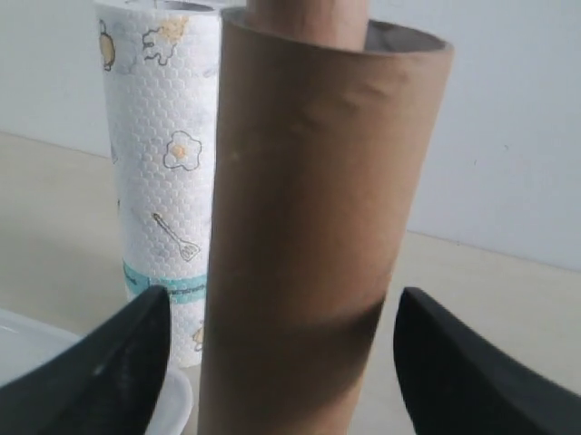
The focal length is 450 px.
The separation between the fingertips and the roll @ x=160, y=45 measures 16.6 cm.
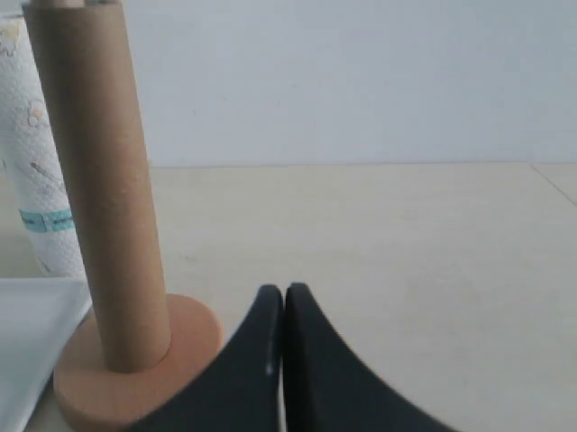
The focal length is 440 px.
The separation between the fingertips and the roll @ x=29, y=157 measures 36.0 cm.
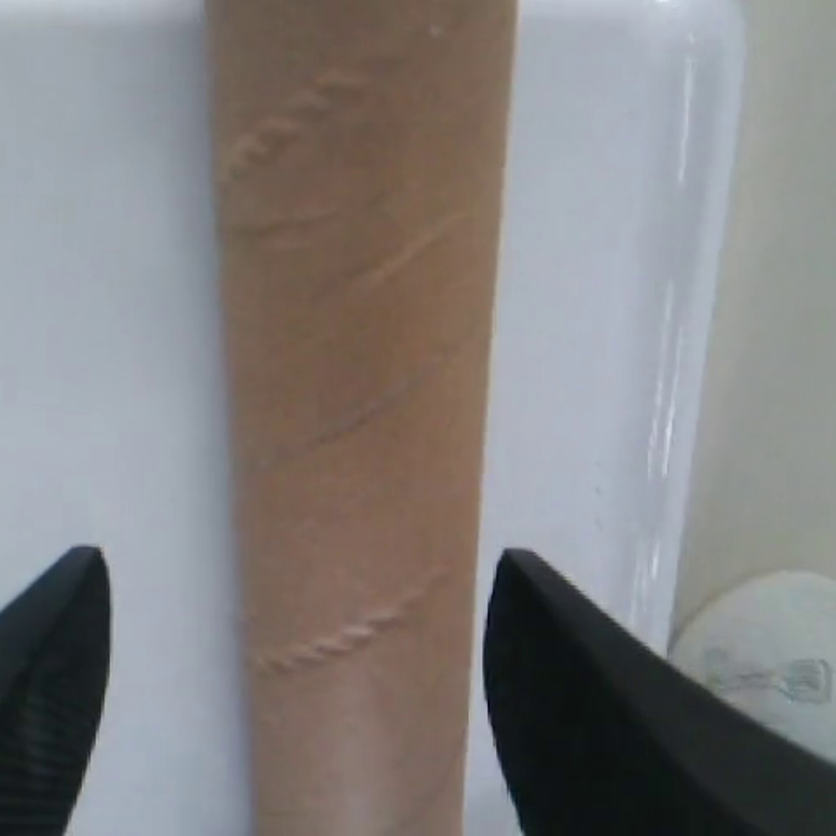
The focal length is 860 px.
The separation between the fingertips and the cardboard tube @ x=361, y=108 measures 7.7 cm.
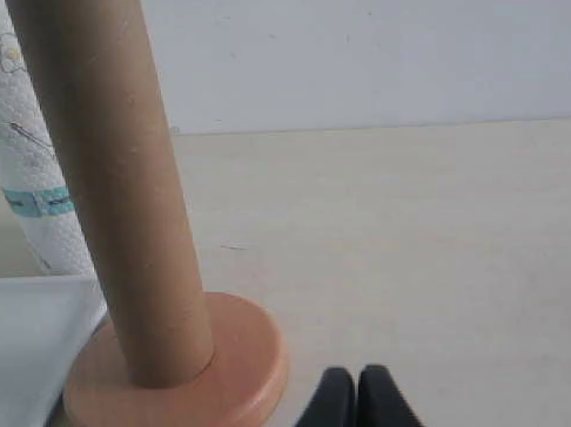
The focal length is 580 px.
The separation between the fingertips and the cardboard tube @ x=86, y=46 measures 18.5 cm.
